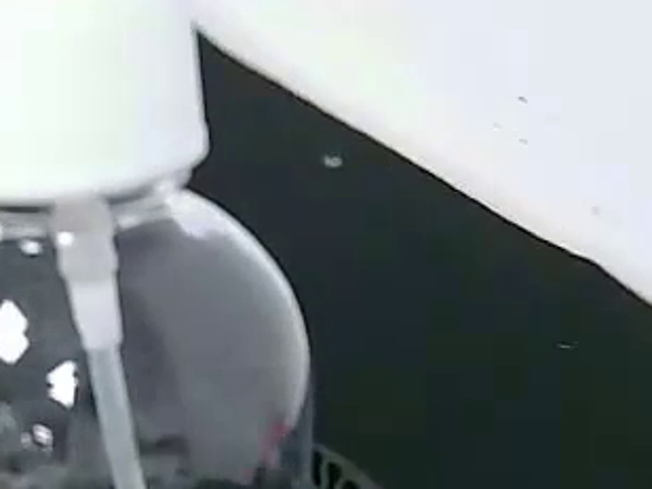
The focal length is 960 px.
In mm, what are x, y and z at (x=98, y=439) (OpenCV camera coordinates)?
(-21, 18, 87)

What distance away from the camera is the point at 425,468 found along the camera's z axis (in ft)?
0.95

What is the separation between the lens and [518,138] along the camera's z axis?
1.382ft

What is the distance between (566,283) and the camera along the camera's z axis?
380mm

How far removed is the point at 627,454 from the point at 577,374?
0.04 metres

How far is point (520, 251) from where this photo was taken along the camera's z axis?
38.9cm

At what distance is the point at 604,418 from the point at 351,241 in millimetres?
111

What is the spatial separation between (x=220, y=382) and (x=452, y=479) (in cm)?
20.8

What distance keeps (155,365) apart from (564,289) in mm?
306

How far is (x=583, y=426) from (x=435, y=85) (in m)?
0.18

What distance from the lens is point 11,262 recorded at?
0.09 metres

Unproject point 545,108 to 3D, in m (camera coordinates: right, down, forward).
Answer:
(0.086, -0.054, 0.410)

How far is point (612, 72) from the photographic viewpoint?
38.9 centimetres

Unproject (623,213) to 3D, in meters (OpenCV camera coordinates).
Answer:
(0.114, -0.011, 0.399)

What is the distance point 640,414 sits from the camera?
12.92 inches

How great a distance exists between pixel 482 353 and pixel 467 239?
0.212 feet

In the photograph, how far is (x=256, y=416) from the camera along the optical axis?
96 millimetres

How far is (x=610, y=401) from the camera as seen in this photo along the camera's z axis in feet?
1.09
